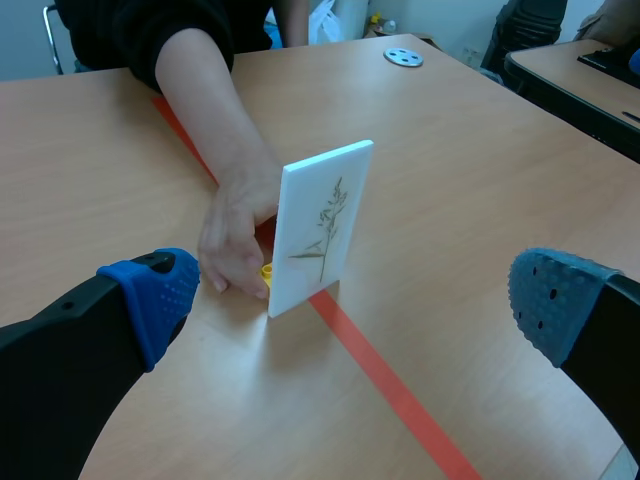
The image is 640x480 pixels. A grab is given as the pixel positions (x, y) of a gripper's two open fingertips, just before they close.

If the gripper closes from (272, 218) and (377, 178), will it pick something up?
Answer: Yes

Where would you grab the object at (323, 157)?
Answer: [[267, 212], [377, 178]]

